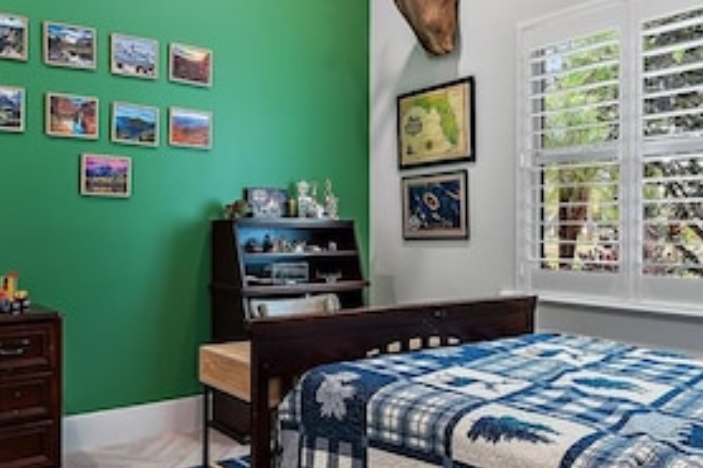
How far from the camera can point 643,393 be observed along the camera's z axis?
1.85 m

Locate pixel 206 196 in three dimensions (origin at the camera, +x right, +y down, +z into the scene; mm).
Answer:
(-913, -229, 4100)

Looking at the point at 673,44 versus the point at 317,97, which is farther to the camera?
the point at 317,97

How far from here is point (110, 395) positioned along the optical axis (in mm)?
3662

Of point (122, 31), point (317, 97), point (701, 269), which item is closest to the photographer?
point (701, 269)

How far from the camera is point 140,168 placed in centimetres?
382

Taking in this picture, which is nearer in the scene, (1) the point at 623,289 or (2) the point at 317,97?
(1) the point at 623,289

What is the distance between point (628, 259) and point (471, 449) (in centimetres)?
224

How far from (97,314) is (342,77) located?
2.36 metres

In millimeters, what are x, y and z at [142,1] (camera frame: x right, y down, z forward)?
(-1217, -1333, 3833)

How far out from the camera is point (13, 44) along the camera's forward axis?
3371 mm

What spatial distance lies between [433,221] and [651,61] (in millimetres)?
1587

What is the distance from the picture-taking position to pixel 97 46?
3647 millimetres

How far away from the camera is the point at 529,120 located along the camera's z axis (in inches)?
153

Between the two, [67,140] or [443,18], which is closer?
[67,140]

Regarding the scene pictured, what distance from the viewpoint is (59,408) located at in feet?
10.00

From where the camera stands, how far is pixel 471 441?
1518 mm

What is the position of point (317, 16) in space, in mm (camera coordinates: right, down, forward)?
(-260, -1486, 4670)

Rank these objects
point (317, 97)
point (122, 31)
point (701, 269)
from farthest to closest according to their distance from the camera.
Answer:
point (317, 97), point (122, 31), point (701, 269)

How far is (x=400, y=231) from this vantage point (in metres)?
4.72

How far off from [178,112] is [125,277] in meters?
1.02

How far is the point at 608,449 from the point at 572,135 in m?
2.60

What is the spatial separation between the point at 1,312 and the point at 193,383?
131cm
